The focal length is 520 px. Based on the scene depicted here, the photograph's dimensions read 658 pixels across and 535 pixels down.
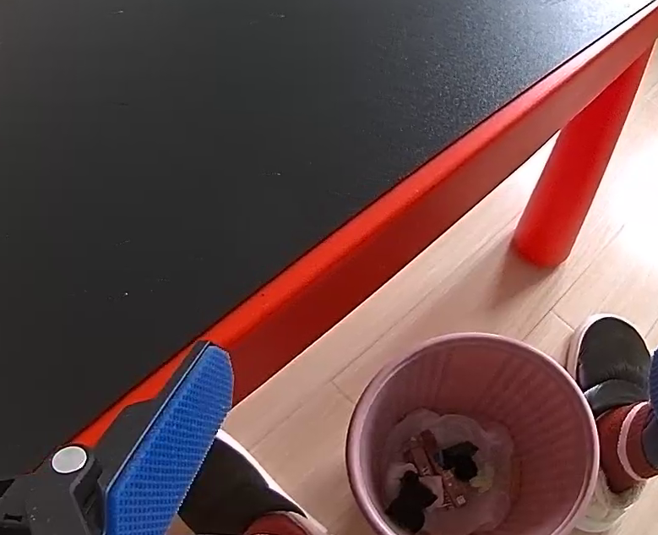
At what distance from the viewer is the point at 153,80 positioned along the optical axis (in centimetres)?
23.6

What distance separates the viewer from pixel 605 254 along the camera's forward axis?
0.691 m

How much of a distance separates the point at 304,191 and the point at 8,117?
0.178 metres

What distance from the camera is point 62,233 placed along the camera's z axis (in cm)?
19.7

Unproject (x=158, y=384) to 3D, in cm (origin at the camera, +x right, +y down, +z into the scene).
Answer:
(-5.8, 3.9, 16.5)

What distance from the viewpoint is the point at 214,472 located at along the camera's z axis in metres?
0.544

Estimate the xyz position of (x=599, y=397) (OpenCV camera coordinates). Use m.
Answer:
(0.297, 0.156, 0.520)

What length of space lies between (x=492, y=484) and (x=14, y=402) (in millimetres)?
512

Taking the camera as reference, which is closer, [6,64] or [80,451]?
[80,451]

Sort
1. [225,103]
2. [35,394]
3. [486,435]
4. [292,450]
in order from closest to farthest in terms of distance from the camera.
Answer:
1. [35,394]
2. [225,103]
3. [486,435]
4. [292,450]

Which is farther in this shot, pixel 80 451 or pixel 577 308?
pixel 577 308

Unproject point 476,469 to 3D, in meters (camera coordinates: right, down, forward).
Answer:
(0.158, 0.235, 0.550)

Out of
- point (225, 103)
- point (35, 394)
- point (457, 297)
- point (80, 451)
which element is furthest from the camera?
point (457, 297)

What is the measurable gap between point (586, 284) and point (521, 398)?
0.276 m

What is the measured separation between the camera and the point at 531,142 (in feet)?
0.782

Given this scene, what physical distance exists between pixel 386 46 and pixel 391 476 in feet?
1.500

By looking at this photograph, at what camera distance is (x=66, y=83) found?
0.242 m

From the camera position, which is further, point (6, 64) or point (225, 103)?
point (6, 64)

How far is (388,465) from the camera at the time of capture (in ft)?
1.800

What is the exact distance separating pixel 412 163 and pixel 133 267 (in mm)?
116

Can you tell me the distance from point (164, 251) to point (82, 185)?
0.058 meters

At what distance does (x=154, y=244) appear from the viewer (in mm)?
191

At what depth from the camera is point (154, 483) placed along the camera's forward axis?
8.5 cm
